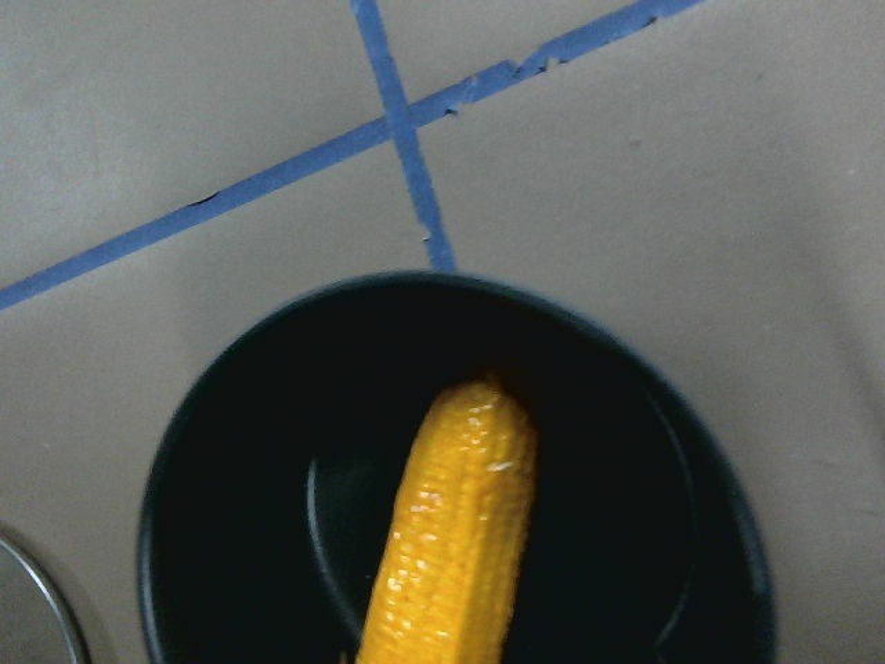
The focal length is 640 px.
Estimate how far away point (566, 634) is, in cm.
23.4
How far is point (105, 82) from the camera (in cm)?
29.6
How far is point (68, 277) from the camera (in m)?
0.305
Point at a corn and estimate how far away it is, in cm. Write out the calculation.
Location: (444, 594)
Edges: (395, 514), (523, 544)
Span in the image = √((523 − 395)² + (544 − 514)²) = 131 px
Actual span ≈ 4.4 cm
Depth = focal length × actual span ÷ span in the image = 640 × 4.4 ÷ 131 = 21.5 cm
